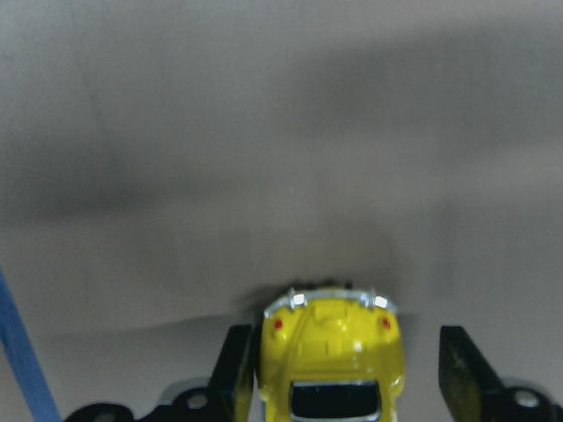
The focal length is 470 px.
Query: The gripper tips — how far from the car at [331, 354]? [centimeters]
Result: 1.7 cm.
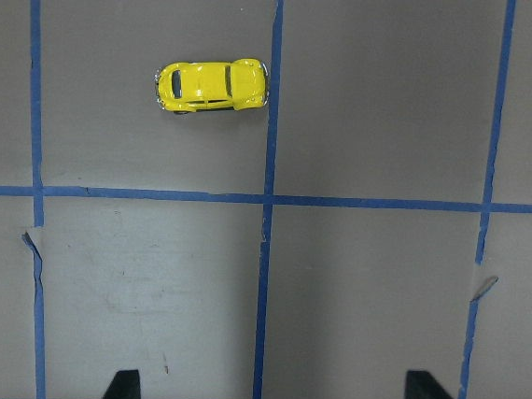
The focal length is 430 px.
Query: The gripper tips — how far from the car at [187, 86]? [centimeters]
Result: 32.3 cm.
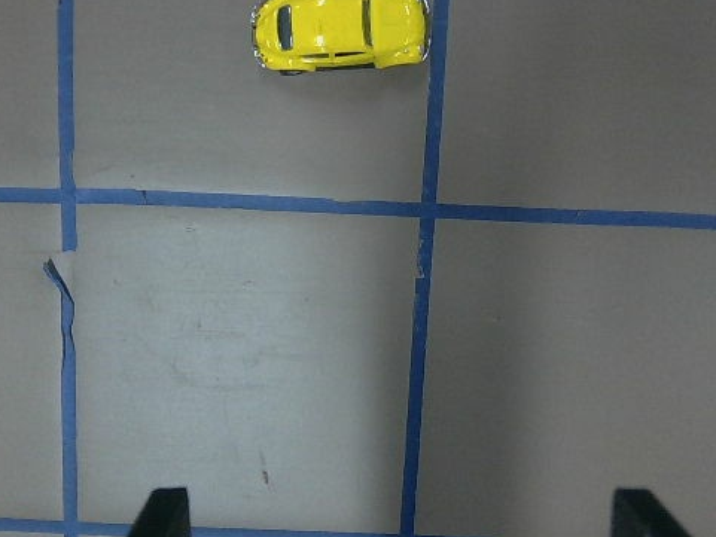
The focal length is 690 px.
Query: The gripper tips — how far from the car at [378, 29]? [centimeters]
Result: 32.5 cm.
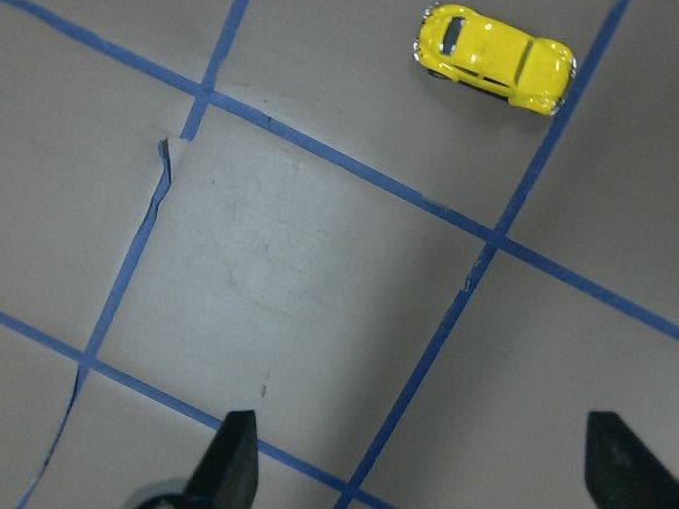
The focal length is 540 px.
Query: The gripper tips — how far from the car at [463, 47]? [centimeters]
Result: 26.9 cm.
